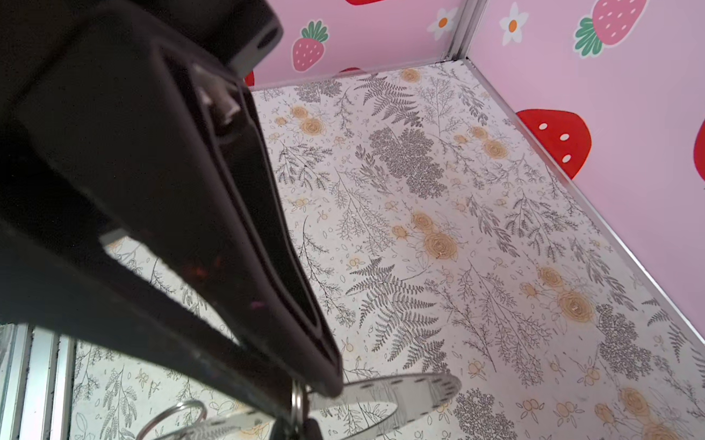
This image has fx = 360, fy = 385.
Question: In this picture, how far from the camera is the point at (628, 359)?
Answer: About 46.7 cm

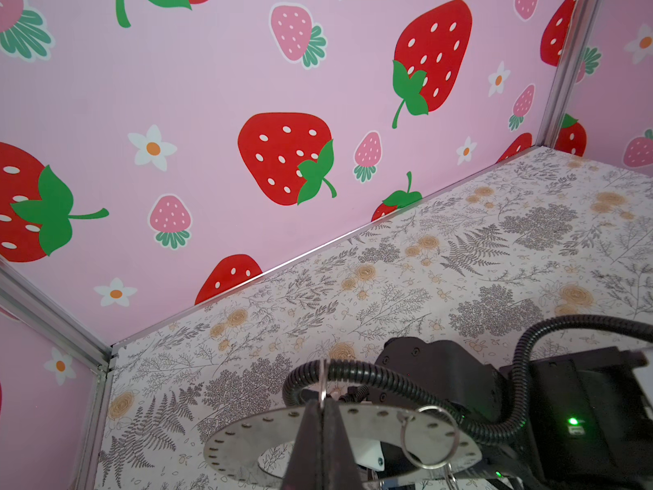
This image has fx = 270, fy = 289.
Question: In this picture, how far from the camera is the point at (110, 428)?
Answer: About 40.5 cm

